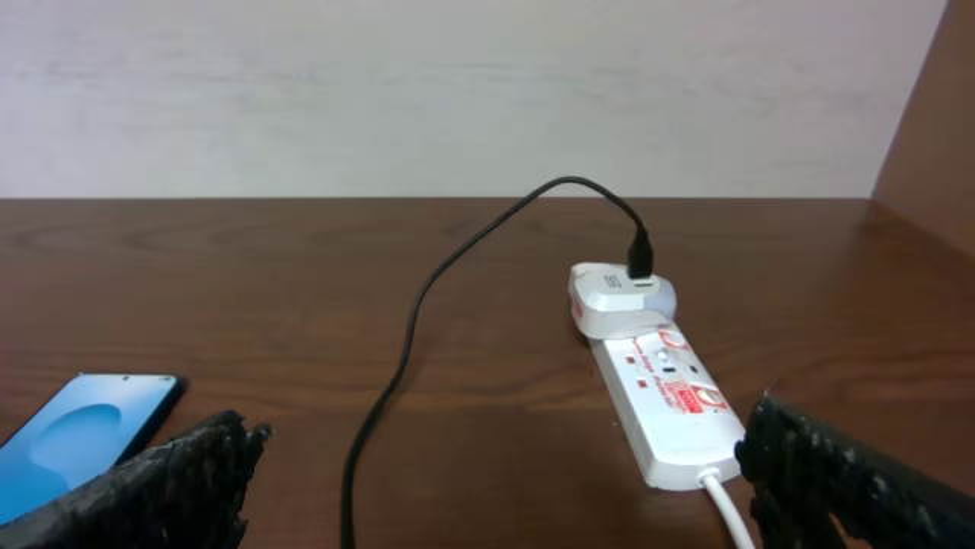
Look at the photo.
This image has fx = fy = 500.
The remaining forward travel before the fingers are even with the phone is 15.5 centimeters.
Aligning the TCP with the phone requires a shift to the left.
